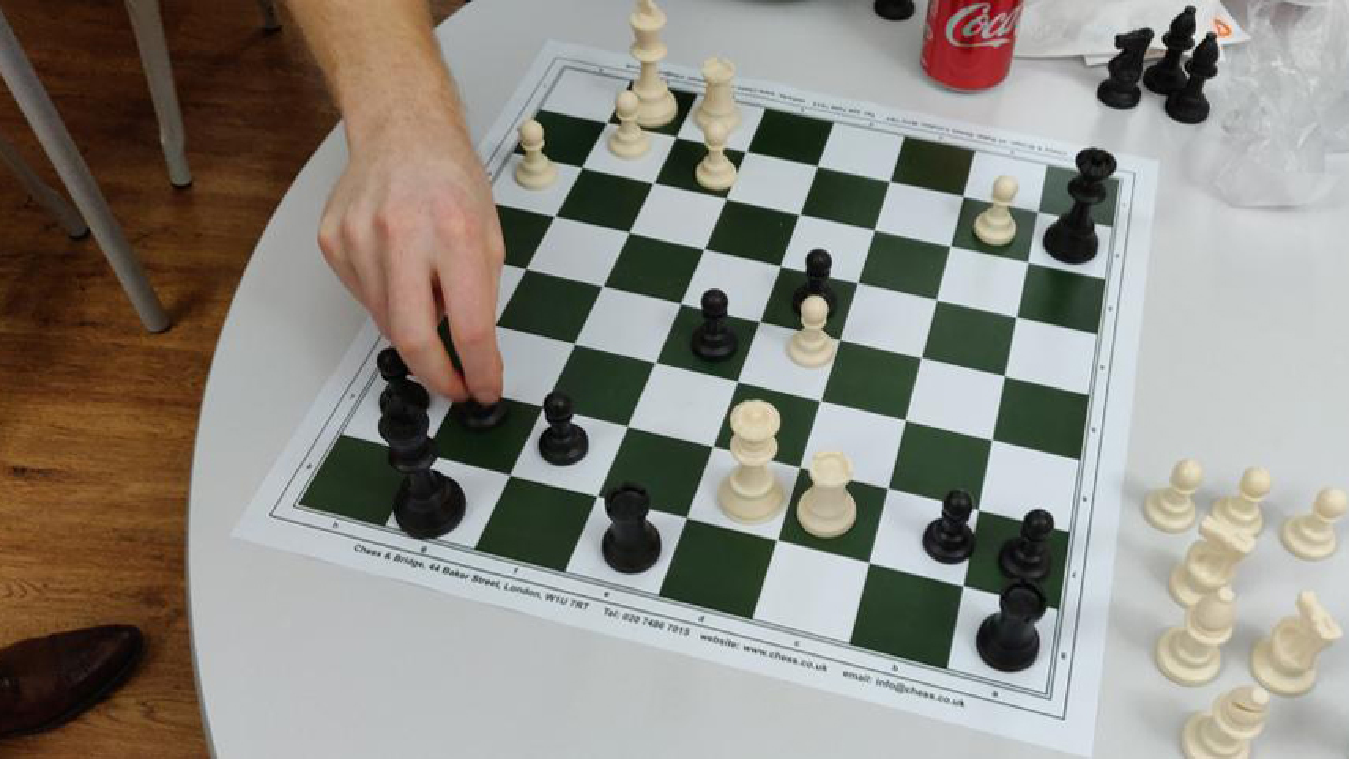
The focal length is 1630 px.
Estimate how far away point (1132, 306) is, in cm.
91.9
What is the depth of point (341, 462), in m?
0.817
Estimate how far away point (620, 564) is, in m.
0.777
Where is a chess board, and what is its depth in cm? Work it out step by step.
Position in the image: (881, 399)
Endpoints: (328, 386), (1126, 411)
Span in the image = √((1126 - 328)² + (411 - 386)²) = 798 px
Real span ≈ 42.0 cm
Distance = focal length · real span / span in the image = 1630 · 42.0 / 798 = 85.8 cm
